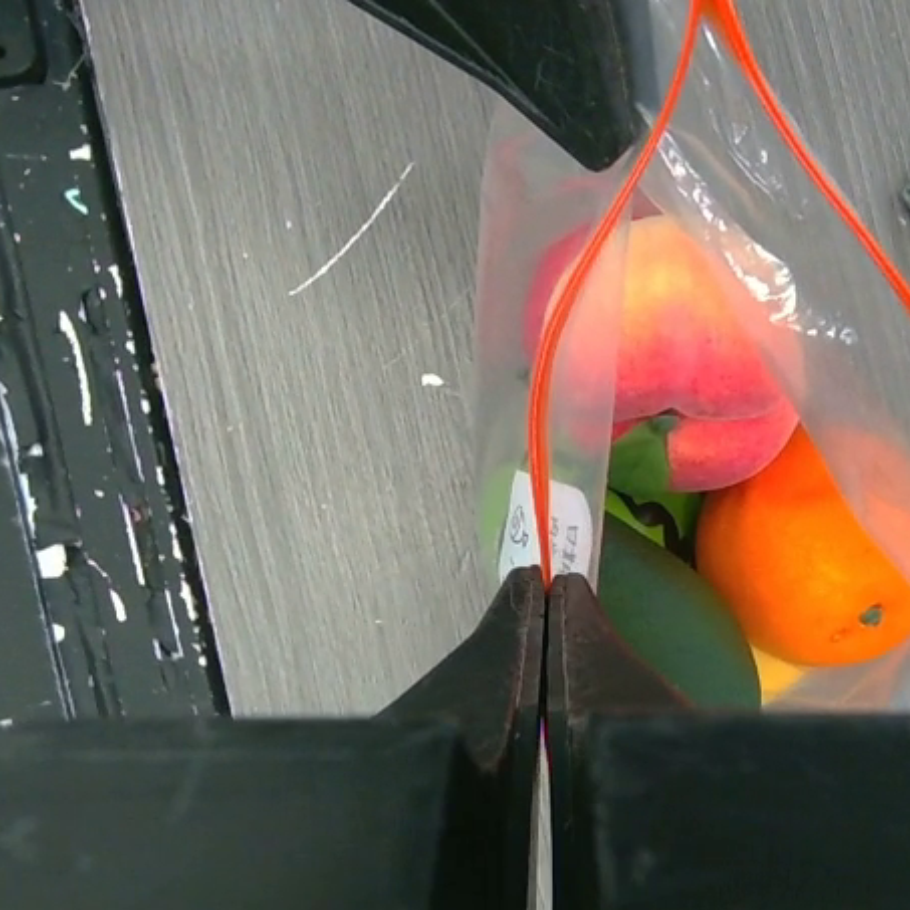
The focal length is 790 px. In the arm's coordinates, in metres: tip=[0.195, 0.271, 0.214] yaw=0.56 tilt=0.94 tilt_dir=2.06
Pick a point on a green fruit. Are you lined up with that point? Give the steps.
Green fruit: at (663, 611)
Spot straight below the gripper: (508, 558)
Error right in the picture ≈ 0.037 m
Error up in the picture ≈ -0.011 m
Picture right, in the arm's axes = (cos(yaw), sin(yaw)) = (cos(0.56), sin(0.56)) = (0.847, 0.531)
Picture up, in the arm's axes = (-sin(yaw), cos(yaw)) = (-0.531, 0.847)
Move = error right × picture right + error up × picture up = 0.037 × (0.847, 0.531) + (-0.011) × (-0.531, 0.847) = (0.037, 0.010) m
New position = tip + move = (0.195, 0.271) + (0.037, 0.010) = (0.232, 0.281) m
Distance to move = √(0.037² + 0.010²) = 0.038 m
Lined up (within 0.02 m)? 0.038 ≥ 0.02, so no
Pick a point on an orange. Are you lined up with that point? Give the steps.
Orange: at (812, 587)
Spot straight below the gripper: (508, 558)
Error right in the picture ≈ 0.083 m
Error up in the picture ≈ -0.005 m
Picture right, in the arm's axes = (cos(yaw), sin(yaw)) = (cos(0.56), sin(0.56)) = (0.847, 0.531)
Picture up, in the arm's axes = (-sin(yaw), cos(yaw)) = (-0.531, 0.847)
Move = error right × picture right + error up × picture up = 0.083 × (0.847, 0.531) + (-0.005) × (-0.531, 0.847) = (0.073, 0.040) m
New position = tip + move = (0.195, 0.271) + (0.073, 0.040) = (0.268, 0.311) m
Distance to move = √(0.073² + 0.040²) = 0.083 m
Lined up (within 0.02 m)? 0.083 ≥ 0.02, so no
